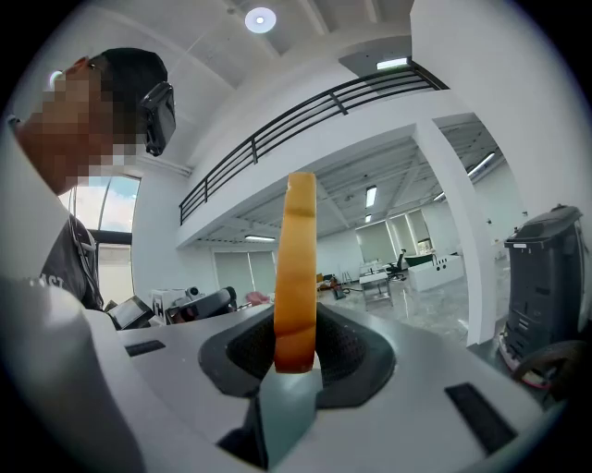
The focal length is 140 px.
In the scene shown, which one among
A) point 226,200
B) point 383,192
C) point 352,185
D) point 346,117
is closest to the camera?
point 346,117

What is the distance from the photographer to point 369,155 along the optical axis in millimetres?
1824

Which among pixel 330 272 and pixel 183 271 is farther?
pixel 330 272

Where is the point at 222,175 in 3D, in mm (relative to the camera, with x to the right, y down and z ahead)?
(-1501, -1201, 2482)

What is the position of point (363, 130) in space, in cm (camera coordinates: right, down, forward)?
(69.6, -109.5, 118.5)

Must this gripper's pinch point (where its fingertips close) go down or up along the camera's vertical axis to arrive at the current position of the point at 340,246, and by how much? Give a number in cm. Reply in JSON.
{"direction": "down", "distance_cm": 45.6}

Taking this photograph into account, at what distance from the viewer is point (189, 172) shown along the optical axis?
3.432 metres

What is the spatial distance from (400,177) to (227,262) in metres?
5.527

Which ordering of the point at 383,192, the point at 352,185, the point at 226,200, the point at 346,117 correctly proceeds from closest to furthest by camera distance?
1. the point at 346,117
2. the point at 226,200
3. the point at 352,185
4. the point at 383,192

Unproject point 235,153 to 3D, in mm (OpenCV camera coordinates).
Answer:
(-1194, -1566, 2346)

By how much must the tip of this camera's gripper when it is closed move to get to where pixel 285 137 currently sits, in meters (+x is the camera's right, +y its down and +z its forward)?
(-0.177, -1.539, 1.760)

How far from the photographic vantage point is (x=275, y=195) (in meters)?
2.459

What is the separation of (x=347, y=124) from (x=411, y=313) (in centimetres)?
352.9

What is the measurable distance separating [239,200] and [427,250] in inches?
281.93

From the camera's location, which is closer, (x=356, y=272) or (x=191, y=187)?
(x=191, y=187)

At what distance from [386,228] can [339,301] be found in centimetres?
378.6

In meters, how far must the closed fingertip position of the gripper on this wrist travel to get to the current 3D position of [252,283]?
5.729

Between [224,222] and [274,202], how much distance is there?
3.636 ft

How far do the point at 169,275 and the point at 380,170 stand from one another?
523.3cm

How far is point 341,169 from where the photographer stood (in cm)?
209.3

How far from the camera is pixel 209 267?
12.294 feet

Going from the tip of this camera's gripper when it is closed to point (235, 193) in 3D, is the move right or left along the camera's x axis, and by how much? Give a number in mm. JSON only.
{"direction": "left", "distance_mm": 932}

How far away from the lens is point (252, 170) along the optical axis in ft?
6.029

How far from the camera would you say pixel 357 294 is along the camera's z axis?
14.255 ft

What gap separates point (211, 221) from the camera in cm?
223.7

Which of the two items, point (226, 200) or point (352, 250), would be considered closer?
point (226, 200)

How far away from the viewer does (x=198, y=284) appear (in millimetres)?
3301
